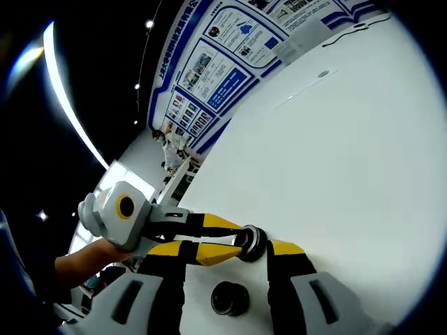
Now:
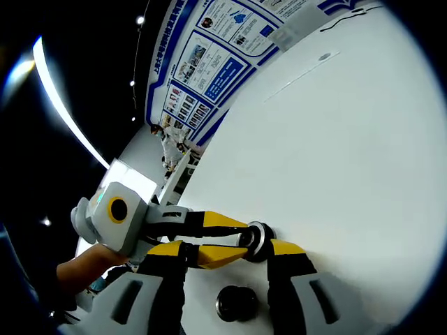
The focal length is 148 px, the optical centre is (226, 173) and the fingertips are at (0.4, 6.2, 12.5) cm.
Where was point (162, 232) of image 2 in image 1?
[164, 230]
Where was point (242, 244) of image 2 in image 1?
[237, 244]
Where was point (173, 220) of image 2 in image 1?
[175, 220]
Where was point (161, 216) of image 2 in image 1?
[164, 215]
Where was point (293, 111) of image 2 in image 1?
[290, 126]
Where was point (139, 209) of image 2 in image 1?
[143, 208]
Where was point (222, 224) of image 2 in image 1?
[220, 225]
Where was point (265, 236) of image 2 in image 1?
[258, 237]
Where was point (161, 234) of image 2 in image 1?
[163, 232]
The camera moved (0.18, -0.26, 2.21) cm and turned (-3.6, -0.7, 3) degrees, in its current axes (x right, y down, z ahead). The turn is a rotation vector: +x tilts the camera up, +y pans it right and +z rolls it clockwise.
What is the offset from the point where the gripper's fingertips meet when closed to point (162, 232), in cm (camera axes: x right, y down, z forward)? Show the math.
In image 1: (164, 230)
Lens distortion: too large to triangulate
Depth by eye ~ 16.2 cm
Right of the camera ~ -8.0 cm
Down from the camera ~ 7.4 cm
From the fingertips = (right, down, depth) - fingertips = (-8.0, 7.4, 16.2) - (0.4, 6.2, 12.5) = (-8.4, 1.2, 3.7) cm
Would the fingertips close on that exact spot? no
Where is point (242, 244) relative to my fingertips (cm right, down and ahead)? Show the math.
In image 1: (237, 244)
Lens distortion: small
With the camera's turn undone = (237, 244) rotated by (3.6, 0.7, -3) degrees = (242, 232)
Shift in y = 232 - 244 = -12 px
Pixels from centre = 232 - 173 = 59 px
Depth = (focal length * move down - pixels from centre * move ahead) / shift = (148 * (-0.26) - 59 * 2.21) / (-12) = (-38.48 - 130.39) / (-12) = -168.87 / (-12) = 14.1 cm
Right of the camera ~ 1.6 cm
Down from the camera ~ 7.5 cm
From the fingertips = (right, down, depth) - fingertips = (1.6, 7.5, 14.1) - (0.4, 6.2, 12.5) = (1.2, 1.3, 1.6) cm
Would the fingertips close on that exact spot? maybe
